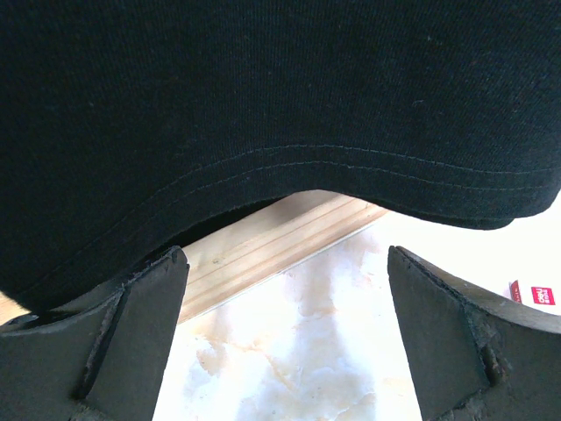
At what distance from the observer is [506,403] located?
7.0 centimetres

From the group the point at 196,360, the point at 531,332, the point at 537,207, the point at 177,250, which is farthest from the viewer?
the point at 196,360

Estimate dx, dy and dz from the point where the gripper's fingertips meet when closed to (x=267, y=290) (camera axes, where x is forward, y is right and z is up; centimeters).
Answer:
(7.6, -1.2, -3.3)

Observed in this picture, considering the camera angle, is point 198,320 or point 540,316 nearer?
point 540,316

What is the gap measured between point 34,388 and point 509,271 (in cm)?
23.8

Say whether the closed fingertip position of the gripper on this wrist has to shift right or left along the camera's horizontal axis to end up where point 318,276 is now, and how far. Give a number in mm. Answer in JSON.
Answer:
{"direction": "right", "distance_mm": 21}

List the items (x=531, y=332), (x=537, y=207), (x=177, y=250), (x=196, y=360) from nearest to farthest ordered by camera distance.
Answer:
(x=531, y=332)
(x=537, y=207)
(x=177, y=250)
(x=196, y=360)

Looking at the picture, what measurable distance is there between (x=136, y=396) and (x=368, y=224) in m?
0.182

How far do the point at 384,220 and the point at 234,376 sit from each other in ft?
0.466

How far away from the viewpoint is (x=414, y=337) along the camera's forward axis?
11.7 centimetres

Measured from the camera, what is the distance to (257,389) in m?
0.191

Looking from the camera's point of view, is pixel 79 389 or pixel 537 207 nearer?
pixel 79 389

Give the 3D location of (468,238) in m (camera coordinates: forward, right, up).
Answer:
(0.228, 0.123, -0.018)

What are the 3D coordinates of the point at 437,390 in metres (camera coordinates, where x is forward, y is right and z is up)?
(0.098, 0.044, -0.052)

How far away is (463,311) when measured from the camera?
0.275 ft

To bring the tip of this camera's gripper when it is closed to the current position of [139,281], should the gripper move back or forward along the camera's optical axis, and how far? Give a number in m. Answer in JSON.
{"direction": "back", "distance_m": 0.045}

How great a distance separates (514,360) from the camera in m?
0.065

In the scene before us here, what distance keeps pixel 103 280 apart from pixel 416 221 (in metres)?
0.206

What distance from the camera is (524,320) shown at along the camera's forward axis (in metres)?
0.070

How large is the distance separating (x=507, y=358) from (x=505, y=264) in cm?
17.5

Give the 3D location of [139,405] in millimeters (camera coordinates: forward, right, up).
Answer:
(103, -44, -59)

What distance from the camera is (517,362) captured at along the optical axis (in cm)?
6.4

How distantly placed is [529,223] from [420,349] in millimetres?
172

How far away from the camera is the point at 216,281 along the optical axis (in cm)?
20.0

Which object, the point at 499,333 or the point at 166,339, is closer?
the point at 499,333

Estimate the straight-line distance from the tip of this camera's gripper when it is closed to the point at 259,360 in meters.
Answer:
0.087

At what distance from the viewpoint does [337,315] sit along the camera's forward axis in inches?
8.26
